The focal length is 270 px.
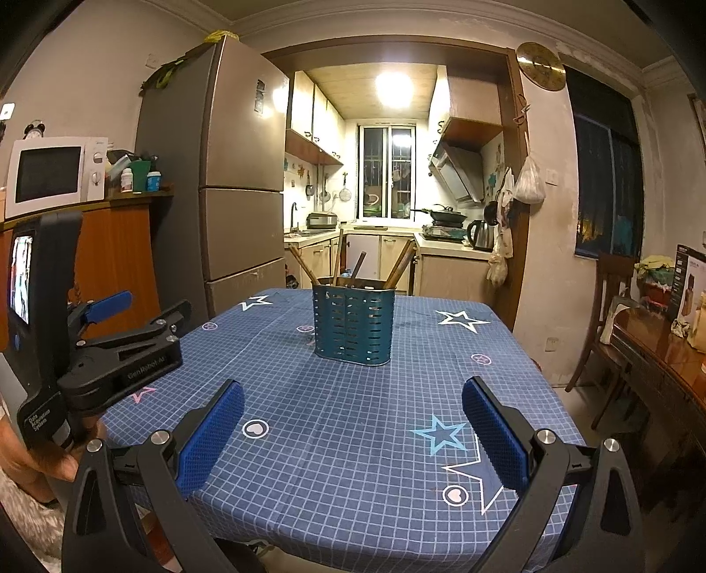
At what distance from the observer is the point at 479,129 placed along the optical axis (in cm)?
145.8

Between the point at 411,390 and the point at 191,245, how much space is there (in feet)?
3.03

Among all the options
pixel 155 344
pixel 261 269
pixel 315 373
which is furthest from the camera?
pixel 261 269

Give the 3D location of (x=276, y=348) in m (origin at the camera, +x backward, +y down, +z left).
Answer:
(-0.533, 0.098, 0.154)

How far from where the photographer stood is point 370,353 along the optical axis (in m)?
0.47

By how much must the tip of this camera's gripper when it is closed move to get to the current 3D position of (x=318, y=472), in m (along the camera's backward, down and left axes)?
(-0.124, 0.152, 0.037)

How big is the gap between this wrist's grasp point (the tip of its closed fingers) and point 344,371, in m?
0.34

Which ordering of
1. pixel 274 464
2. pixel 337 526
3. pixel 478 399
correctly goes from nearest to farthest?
pixel 478 399
pixel 337 526
pixel 274 464

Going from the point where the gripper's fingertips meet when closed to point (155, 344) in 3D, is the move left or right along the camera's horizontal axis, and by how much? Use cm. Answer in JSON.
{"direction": "left", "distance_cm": 11.9}

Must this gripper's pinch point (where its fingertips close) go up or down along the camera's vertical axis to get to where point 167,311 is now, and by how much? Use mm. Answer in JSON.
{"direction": "up", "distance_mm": 28}

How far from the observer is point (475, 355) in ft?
1.64

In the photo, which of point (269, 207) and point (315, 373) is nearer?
point (315, 373)

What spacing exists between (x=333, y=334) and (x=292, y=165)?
9.061 feet

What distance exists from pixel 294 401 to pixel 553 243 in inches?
60.40

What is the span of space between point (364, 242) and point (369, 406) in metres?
2.90

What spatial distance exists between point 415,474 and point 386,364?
24.7 cm

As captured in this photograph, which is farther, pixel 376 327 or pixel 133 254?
pixel 133 254

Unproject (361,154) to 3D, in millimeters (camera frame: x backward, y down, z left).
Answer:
(-3311, -1979, -136)

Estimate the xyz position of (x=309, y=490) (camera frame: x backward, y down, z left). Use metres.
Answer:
(-0.229, 0.197, 0.044)

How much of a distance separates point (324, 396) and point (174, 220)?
95.2 centimetres

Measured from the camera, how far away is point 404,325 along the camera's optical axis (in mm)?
651

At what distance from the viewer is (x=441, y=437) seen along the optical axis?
30.2cm

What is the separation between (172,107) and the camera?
75.2cm

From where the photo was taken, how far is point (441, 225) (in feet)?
7.09

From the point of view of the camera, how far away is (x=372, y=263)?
3181 mm

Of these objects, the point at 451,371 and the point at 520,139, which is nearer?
the point at 451,371

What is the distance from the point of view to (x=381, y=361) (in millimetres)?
481
